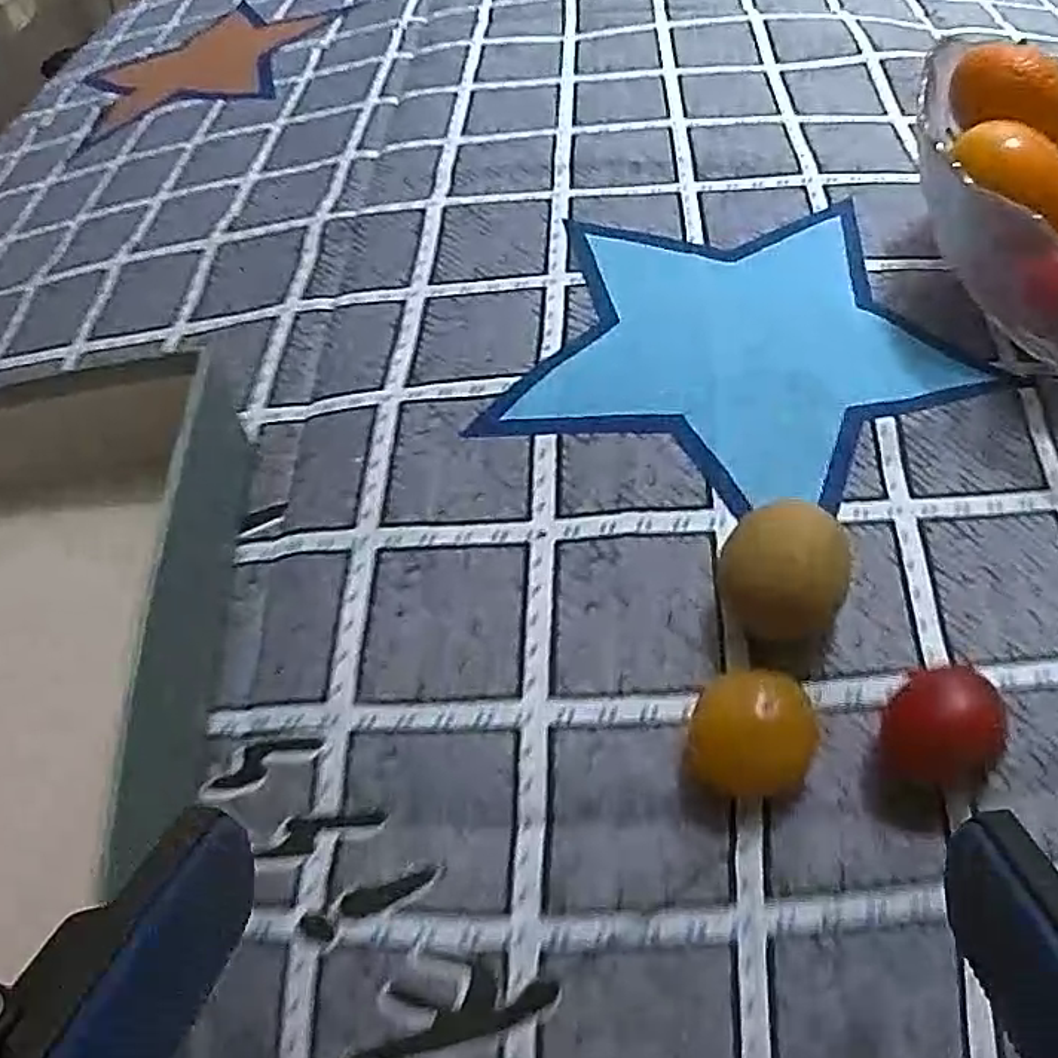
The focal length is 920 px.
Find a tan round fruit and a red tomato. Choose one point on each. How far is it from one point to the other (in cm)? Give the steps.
Tan round fruit: pixel (783, 571), depth ≈ 16.2 cm
Red tomato: pixel (944, 722), depth ≈ 14.3 cm
Gap across the image ≈ 3.5 cm
Depth gap = 16.2 - 14.3 = 1.9 cm
Straight-line distance = √(gap across the image² + depth gap²) = √(3.5² + 1.9²) = 4.0 cm
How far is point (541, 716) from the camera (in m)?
0.171
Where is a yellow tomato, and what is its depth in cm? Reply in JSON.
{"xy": [751, 730], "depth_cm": 14.9}
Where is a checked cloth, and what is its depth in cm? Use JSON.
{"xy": [439, 259], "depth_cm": 25.4}
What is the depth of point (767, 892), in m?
0.148
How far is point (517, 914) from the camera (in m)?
0.150
